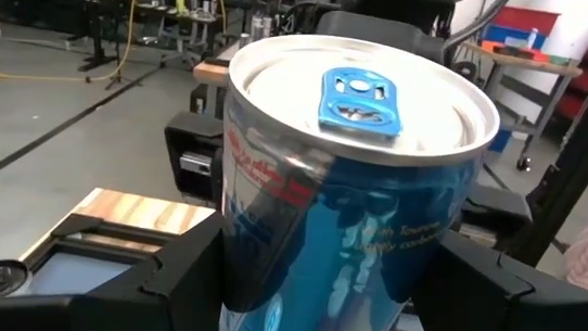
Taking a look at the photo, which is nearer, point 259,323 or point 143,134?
point 259,323

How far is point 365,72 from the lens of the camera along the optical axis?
0.08m

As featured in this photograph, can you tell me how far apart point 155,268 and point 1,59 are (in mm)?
4696

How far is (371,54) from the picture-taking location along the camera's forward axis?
0.299 ft

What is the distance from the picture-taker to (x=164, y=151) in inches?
101.00

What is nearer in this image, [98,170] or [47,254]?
[47,254]

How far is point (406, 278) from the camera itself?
7.5 centimetres

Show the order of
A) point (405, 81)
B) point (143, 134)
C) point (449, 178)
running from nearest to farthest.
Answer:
1. point (449, 178)
2. point (405, 81)
3. point (143, 134)

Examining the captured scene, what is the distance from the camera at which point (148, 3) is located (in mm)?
3417

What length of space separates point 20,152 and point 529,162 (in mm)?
3976

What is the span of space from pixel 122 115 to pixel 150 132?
40.3 cm

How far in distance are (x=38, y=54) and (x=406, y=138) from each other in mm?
4916

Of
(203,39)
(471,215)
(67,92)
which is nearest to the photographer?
(471,215)

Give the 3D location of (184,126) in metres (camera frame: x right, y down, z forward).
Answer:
(-0.057, -0.020, 0.180)

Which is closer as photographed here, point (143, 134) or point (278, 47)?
point (278, 47)

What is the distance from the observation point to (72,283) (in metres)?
0.51

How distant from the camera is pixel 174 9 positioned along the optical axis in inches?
132.12

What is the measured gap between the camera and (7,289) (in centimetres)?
32.3

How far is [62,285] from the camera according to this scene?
51.0 cm

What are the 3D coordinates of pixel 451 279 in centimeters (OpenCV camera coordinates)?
(3.4, 2.5, 7.7)

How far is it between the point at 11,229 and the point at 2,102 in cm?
171.8

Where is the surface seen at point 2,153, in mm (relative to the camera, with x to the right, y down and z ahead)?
(-1870, -76, 2164)

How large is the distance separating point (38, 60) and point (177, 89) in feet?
5.05
